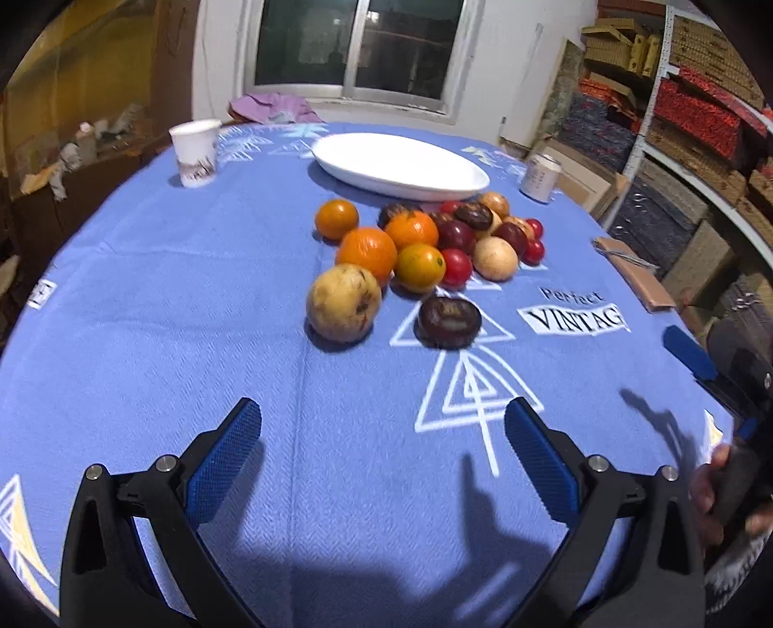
Query: Relative to the camera, what is the 3D location of the paper cup? Give three values in m along the axes x right, y up, z backward.
Result: [-0.234, 0.222, -0.266]
